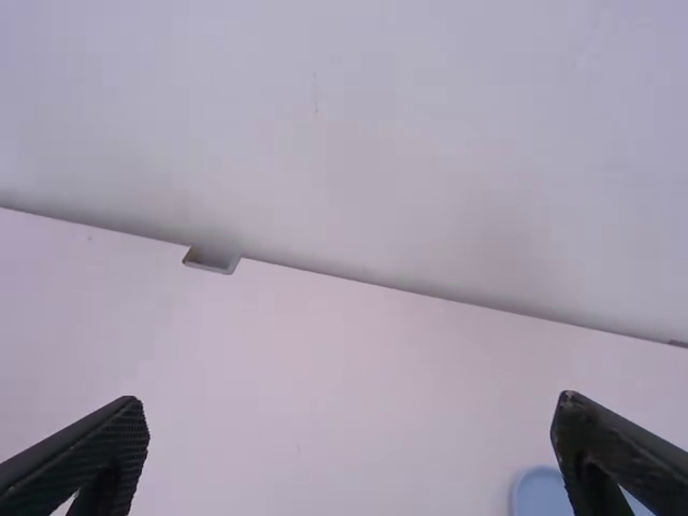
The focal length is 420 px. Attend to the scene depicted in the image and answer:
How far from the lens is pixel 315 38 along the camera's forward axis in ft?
1.137

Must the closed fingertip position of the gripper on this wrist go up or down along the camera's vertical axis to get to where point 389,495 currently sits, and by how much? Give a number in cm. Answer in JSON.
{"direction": "down", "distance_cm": 15.8}

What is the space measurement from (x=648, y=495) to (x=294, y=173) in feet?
1.364

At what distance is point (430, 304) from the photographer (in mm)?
498

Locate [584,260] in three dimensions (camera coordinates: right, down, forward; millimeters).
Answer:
(255, -3, 448)

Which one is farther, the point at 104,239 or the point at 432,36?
the point at 104,239

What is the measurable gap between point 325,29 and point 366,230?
0.691ft

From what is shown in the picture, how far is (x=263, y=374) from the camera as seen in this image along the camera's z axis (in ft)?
1.359

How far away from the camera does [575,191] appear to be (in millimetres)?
395

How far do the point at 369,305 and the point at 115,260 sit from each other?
0.306m

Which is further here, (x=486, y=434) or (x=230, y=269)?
(x=230, y=269)

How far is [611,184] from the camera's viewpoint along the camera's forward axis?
0.383 metres

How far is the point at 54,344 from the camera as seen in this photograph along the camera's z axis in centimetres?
41.4

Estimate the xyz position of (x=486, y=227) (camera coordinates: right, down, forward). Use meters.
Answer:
(0.149, -0.038, 0.444)

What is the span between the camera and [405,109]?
373 millimetres

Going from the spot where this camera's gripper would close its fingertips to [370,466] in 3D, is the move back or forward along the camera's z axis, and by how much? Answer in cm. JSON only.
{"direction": "forward", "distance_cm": 26.8}

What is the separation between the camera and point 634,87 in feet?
1.062

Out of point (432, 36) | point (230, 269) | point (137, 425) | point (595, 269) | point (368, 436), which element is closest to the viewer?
point (137, 425)

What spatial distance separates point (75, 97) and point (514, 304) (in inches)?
21.33

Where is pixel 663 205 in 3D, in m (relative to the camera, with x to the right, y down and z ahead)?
(0.295, -0.053, 0.387)

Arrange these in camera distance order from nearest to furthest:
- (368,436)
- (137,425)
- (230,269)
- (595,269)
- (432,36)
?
(137,425)
(432,36)
(368,436)
(595,269)
(230,269)

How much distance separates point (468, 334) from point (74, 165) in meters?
0.504

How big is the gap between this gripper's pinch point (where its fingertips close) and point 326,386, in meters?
0.328

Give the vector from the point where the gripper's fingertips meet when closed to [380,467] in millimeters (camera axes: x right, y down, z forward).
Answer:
(29, 142, 268)

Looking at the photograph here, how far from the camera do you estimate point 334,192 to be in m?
0.453

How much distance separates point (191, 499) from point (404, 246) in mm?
319

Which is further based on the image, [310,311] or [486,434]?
[310,311]
